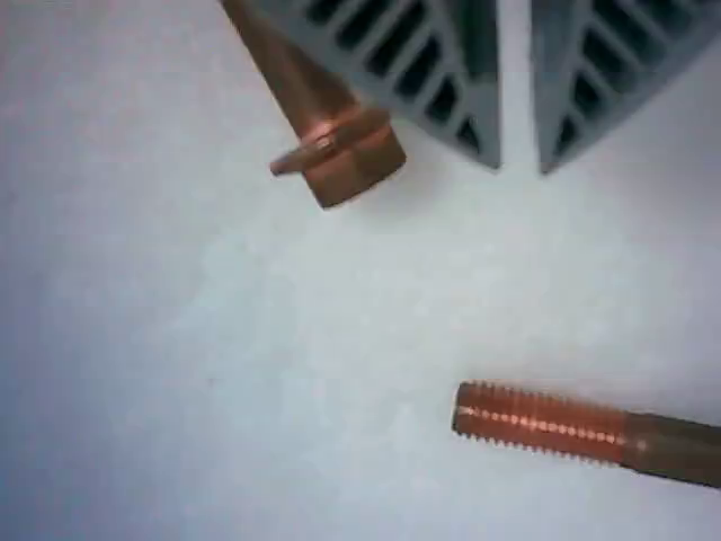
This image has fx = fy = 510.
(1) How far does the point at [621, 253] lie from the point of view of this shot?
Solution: Roughly 19 cm
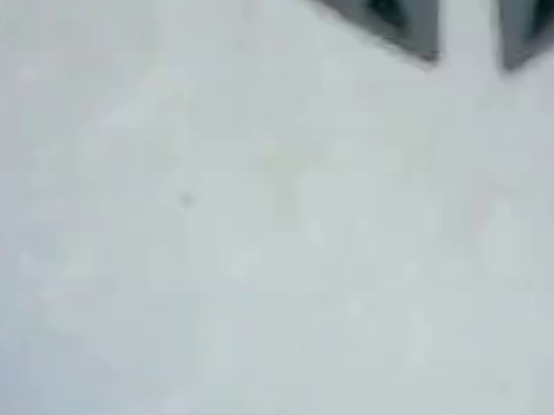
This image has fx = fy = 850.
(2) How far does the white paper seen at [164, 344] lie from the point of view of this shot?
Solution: Roughly 19 cm
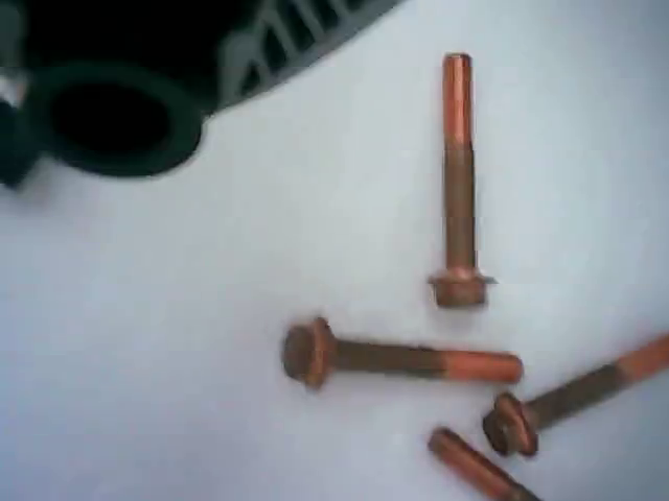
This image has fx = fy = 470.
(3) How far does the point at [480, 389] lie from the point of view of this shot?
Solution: Roughly 28 cm
